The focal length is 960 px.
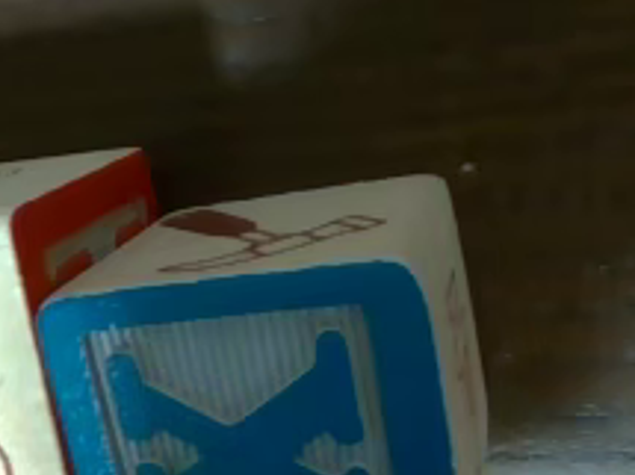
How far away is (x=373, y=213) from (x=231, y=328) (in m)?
0.018

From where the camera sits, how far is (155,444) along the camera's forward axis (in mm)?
72

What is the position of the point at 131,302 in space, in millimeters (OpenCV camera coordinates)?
(-14, 5, 69)

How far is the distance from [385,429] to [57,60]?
5.4 cm

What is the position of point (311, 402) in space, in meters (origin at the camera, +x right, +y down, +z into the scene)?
(-0.001, 0.012, 0.069)

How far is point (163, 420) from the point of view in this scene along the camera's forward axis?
7.1 cm

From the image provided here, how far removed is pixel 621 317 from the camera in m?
0.094

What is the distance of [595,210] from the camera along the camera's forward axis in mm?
92

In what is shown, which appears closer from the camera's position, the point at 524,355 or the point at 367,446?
the point at 367,446

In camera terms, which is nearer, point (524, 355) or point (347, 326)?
point (347, 326)

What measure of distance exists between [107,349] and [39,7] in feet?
0.141

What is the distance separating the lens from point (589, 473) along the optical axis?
98 millimetres

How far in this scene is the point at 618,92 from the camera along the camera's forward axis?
0.089 metres

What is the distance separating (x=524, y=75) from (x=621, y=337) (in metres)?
0.027

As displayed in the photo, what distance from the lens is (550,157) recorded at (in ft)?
0.300

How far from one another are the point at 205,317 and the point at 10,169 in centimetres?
3.6

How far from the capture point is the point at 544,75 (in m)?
0.090

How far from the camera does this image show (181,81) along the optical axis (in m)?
0.096

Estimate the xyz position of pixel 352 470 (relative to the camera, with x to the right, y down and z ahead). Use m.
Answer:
(0.003, 0.017, 0.069)

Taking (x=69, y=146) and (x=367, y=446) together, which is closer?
(x=367, y=446)
